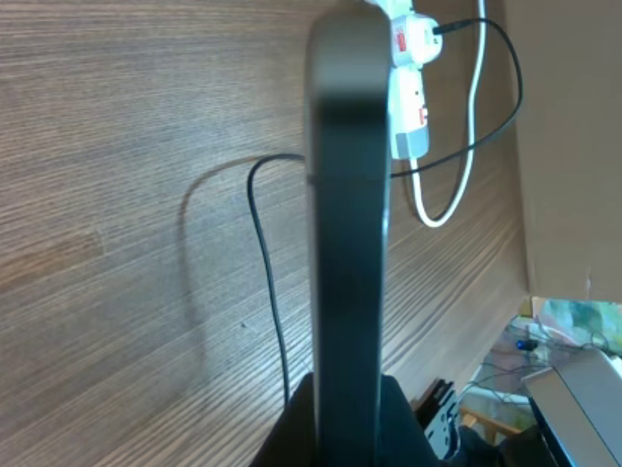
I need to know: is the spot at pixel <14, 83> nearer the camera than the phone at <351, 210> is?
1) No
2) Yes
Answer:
1
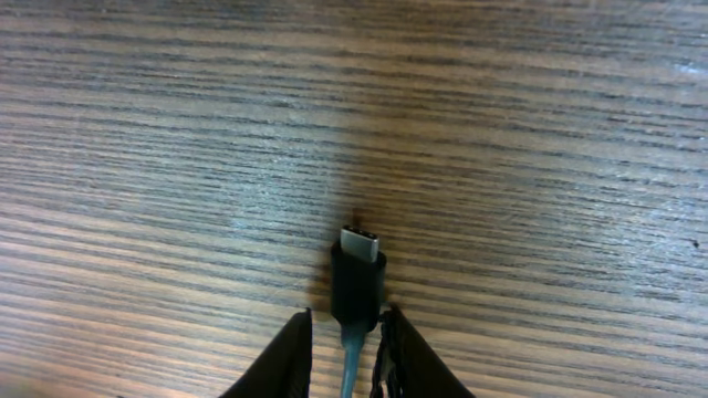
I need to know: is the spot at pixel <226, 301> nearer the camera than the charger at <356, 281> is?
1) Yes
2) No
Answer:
2
